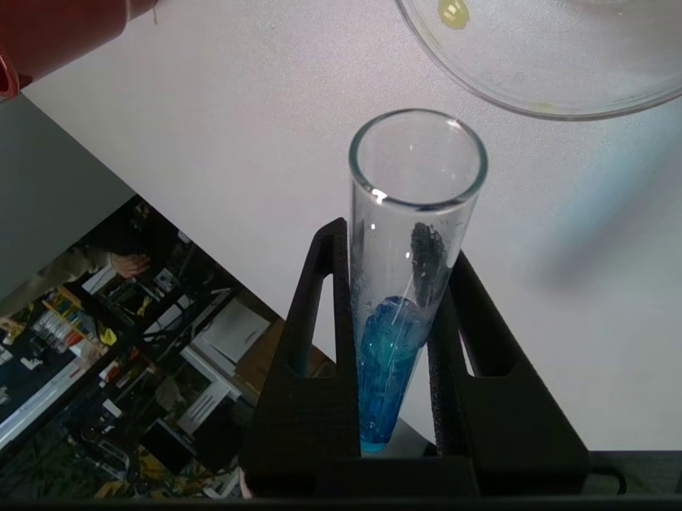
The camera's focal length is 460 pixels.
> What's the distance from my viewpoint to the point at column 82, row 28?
0.212 m from the camera.
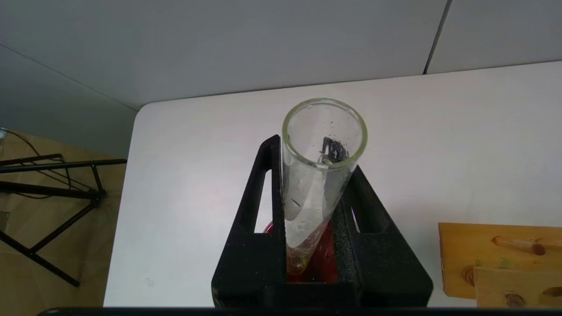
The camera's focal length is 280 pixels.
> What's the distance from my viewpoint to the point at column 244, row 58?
0.298 m from the camera.
